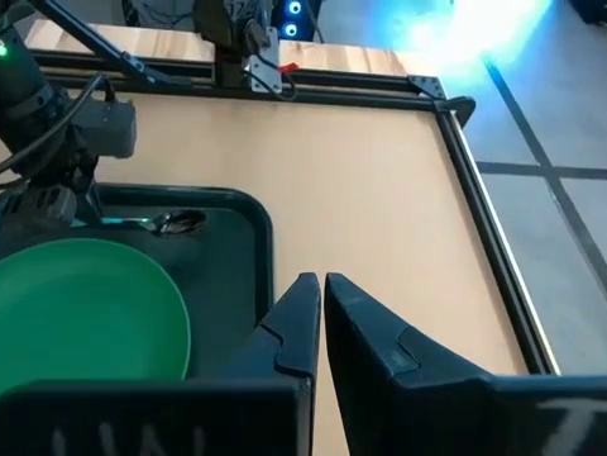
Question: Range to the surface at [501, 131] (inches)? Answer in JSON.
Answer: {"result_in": 86.9}

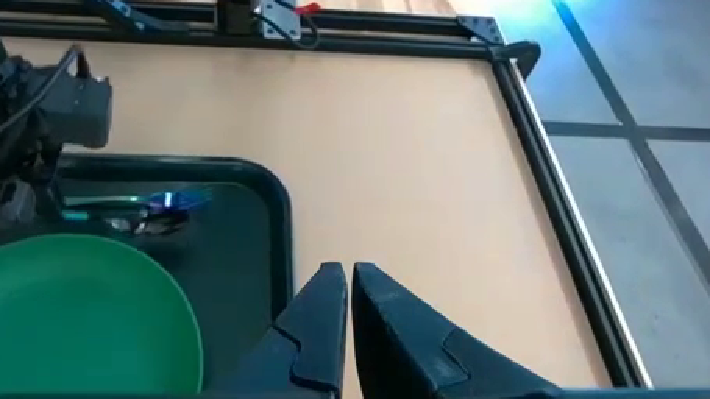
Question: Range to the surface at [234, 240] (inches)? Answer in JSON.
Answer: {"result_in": 20.2}

